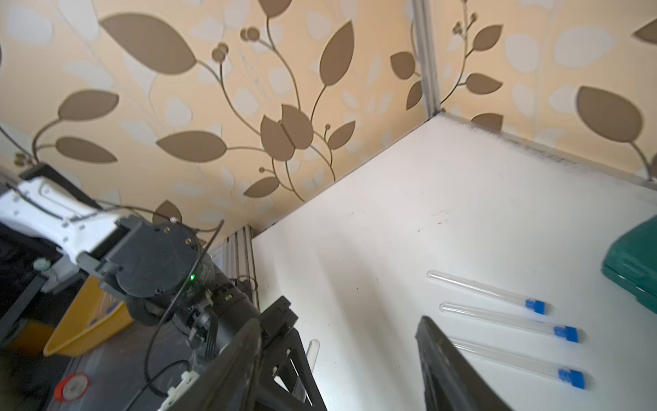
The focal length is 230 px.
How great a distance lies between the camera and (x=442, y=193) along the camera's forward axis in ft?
1.70

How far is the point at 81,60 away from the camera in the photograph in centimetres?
44.2

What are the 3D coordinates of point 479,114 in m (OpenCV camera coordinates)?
(0.371, -0.206, 0.585)

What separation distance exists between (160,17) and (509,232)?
29.51 inches

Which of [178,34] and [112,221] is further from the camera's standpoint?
[178,34]

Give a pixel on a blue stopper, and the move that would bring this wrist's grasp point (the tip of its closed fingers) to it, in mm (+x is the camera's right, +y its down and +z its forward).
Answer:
[535,306], offset (283, 87, 229)

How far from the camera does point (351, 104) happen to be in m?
0.67

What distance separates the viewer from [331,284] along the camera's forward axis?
1.578 ft

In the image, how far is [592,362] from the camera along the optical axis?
0.27 metres

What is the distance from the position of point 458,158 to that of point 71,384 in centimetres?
111.4

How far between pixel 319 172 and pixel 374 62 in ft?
1.09

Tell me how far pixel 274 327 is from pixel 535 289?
14.61 inches

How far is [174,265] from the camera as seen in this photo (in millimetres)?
201

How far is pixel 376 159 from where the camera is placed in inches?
27.30

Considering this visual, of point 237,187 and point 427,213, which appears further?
point 237,187

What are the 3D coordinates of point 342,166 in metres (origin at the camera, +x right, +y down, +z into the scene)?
(0.031, -0.108, 0.761)

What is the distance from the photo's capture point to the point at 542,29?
0.39 m

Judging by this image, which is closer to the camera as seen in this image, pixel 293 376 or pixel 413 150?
pixel 293 376
